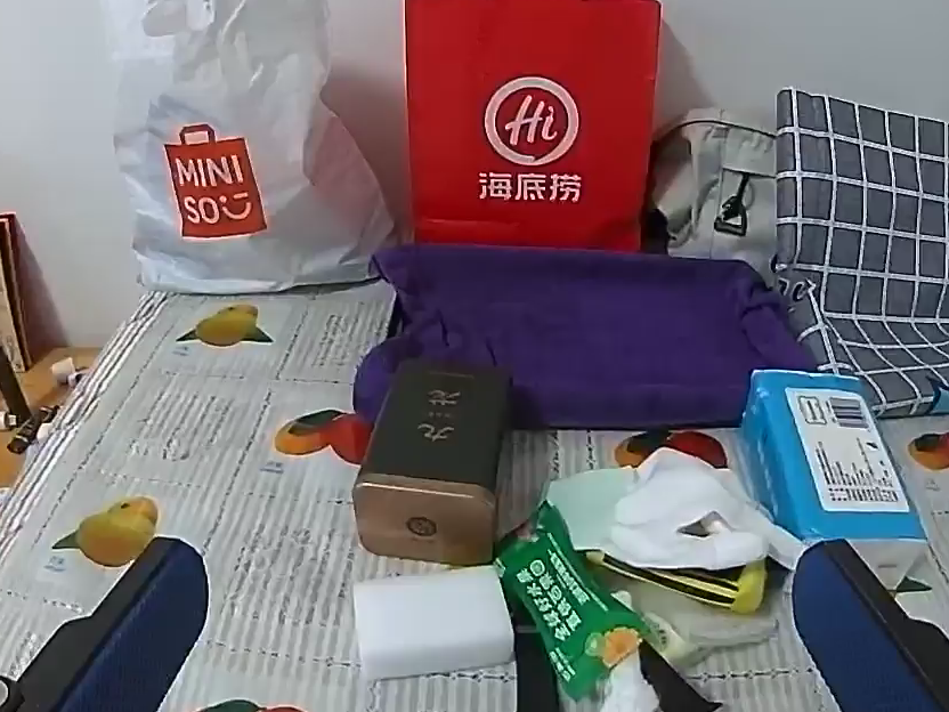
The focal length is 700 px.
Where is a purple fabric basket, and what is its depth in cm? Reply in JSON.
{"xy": [599, 337], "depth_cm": 60.7}
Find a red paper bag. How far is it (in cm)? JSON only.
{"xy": [528, 85], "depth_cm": 59.9}
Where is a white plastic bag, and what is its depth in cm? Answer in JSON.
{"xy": [250, 187], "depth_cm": 55.5}
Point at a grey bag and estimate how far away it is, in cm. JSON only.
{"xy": [713, 161], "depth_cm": 66.1}
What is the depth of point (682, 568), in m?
0.371
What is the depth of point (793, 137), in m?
0.589
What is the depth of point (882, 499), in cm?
38.2
